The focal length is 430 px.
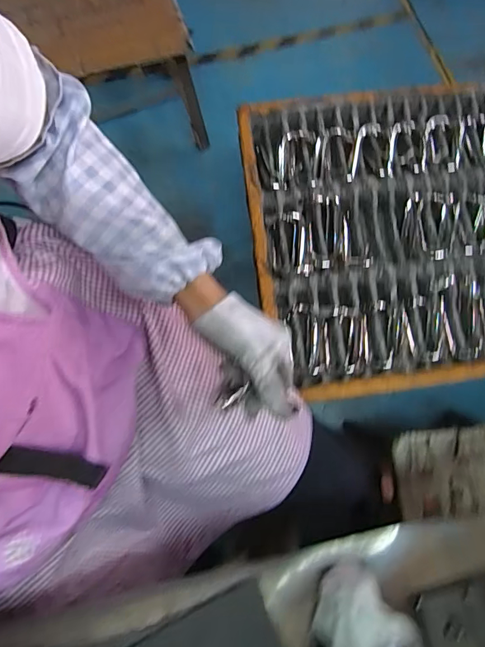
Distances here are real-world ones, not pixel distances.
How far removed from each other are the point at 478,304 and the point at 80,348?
2.039 ft

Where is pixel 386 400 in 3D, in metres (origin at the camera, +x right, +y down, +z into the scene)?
(0.435, 0.225, 1.289)

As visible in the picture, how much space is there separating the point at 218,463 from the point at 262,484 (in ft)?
0.220

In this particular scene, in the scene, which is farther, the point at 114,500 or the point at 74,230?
the point at 114,500

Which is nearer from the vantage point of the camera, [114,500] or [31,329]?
[31,329]

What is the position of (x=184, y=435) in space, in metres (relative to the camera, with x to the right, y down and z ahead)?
(-0.061, 0.119, 0.495)

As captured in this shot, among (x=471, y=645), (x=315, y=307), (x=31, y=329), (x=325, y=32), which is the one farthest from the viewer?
(x=325, y=32)

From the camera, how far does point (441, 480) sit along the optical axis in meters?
0.787

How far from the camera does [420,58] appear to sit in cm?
150.4

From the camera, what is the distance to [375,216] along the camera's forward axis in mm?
752

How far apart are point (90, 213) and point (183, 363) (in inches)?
7.76

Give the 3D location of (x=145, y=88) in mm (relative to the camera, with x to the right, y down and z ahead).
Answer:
(-343, -838, 1455)

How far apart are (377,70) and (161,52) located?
3.374ft

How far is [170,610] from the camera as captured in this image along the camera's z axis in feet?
1.357

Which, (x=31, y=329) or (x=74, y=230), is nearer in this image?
(x=31, y=329)

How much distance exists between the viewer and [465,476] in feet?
2.555

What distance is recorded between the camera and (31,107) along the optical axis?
278 millimetres

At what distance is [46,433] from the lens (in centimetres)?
38.5

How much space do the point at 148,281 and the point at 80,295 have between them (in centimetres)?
9.8

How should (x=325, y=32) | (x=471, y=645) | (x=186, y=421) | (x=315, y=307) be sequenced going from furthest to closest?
1. (x=325, y=32)
2. (x=315, y=307)
3. (x=186, y=421)
4. (x=471, y=645)

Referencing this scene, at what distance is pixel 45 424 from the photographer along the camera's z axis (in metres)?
0.384

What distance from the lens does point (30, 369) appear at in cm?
30.9

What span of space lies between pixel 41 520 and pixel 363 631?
0.273 metres
